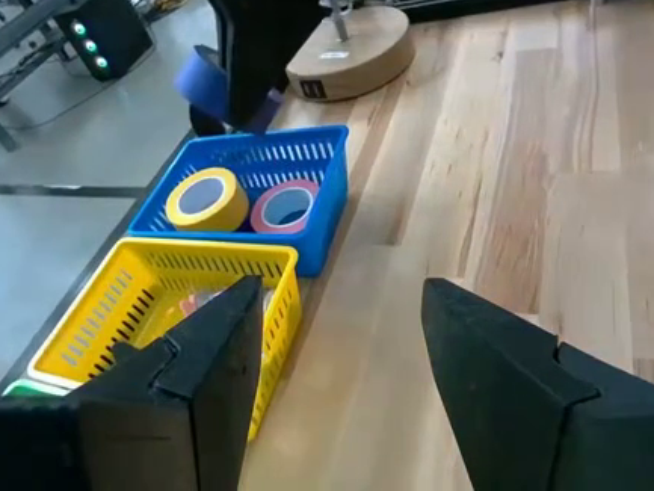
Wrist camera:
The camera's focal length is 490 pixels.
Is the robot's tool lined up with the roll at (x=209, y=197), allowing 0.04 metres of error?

No.

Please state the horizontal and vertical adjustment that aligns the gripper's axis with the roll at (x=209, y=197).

3 inches left / 2 inches down.

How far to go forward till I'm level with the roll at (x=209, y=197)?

Approx. 11 inches.

